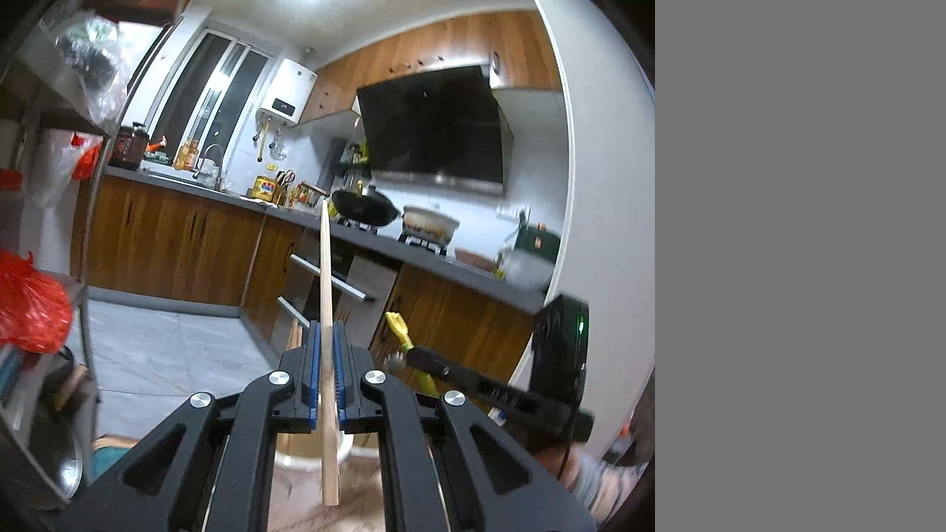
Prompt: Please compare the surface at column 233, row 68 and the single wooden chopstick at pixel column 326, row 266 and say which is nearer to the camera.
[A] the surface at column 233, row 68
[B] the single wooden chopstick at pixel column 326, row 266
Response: B

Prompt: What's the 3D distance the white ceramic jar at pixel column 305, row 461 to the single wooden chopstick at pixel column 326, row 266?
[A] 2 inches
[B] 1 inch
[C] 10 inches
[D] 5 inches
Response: D

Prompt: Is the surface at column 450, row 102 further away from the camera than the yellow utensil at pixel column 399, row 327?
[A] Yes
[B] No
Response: A

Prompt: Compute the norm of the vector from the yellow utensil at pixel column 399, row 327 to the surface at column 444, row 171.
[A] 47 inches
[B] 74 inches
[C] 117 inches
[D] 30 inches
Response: A

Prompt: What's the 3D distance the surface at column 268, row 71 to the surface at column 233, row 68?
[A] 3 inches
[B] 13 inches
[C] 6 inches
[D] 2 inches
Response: B

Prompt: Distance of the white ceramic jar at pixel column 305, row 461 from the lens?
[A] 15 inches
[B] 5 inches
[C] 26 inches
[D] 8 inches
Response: B

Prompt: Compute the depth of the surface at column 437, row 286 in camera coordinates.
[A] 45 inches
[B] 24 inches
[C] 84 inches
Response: B

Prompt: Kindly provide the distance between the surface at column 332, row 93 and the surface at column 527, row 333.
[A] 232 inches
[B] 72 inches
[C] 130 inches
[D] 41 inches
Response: B

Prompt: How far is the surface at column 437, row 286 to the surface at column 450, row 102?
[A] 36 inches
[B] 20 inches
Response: A

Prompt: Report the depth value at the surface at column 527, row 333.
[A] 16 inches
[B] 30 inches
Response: A

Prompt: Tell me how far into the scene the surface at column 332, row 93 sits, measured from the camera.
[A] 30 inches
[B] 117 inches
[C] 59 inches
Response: C

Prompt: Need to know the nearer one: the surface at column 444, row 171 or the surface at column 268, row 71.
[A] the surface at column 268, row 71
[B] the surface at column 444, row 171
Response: B

